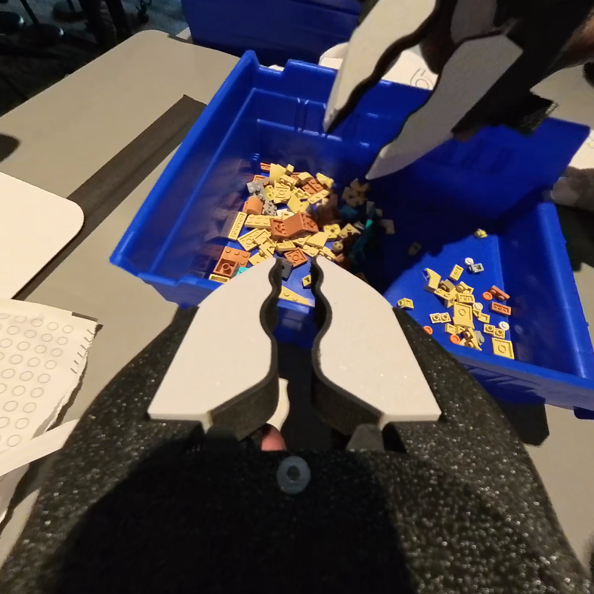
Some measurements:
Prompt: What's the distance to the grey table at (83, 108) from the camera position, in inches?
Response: 12.5 in

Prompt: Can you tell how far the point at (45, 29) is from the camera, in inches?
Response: 65.5 in

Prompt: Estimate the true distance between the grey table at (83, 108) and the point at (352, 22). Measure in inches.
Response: 13.6 in

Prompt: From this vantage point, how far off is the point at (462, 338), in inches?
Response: 9.4 in

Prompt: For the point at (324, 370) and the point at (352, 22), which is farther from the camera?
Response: The point at (352, 22)

